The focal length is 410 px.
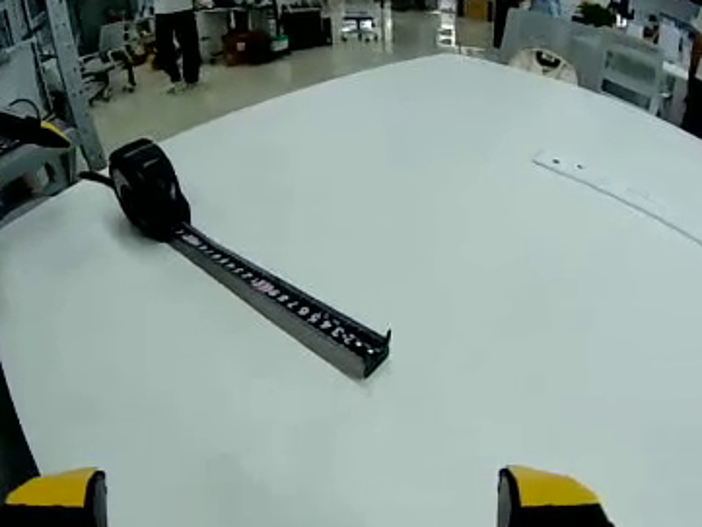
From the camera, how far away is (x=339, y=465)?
0.199 meters

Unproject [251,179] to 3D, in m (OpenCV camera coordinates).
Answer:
(-0.109, -0.094, 0.442)

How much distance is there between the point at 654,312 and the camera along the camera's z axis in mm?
283

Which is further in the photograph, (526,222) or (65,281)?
(526,222)

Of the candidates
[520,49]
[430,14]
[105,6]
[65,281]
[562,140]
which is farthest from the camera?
[430,14]

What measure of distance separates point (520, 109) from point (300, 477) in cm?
69.4

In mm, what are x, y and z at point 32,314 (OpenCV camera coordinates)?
(-278, 42, 280)

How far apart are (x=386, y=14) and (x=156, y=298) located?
6.213 metres

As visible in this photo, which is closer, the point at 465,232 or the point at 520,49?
the point at 465,232

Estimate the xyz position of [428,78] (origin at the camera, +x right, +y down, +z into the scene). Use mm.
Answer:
(171, -388, 797)

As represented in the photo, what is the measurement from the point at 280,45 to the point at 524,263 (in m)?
4.840

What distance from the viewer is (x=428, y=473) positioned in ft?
0.642

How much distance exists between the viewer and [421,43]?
4804mm

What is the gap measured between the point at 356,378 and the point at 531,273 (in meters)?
0.177

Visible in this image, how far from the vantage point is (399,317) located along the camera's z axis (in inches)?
11.12

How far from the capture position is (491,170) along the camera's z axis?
1.514ft

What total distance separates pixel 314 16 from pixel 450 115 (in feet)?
15.957

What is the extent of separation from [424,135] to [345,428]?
1.421 ft

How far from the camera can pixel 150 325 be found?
0.274m

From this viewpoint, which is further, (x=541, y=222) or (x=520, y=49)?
(x=520, y=49)

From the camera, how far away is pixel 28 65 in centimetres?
75.2

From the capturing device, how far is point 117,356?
0.251 meters

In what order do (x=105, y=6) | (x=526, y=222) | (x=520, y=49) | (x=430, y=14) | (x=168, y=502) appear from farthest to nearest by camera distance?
(x=430, y=14) > (x=105, y=6) > (x=520, y=49) > (x=526, y=222) > (x=168, y=502)
